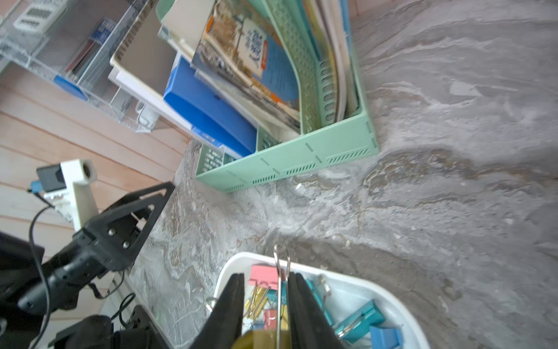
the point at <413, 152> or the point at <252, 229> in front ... point at <413, 152>
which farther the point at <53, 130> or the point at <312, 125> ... point at <53, 130>
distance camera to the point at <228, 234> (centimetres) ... 40.3
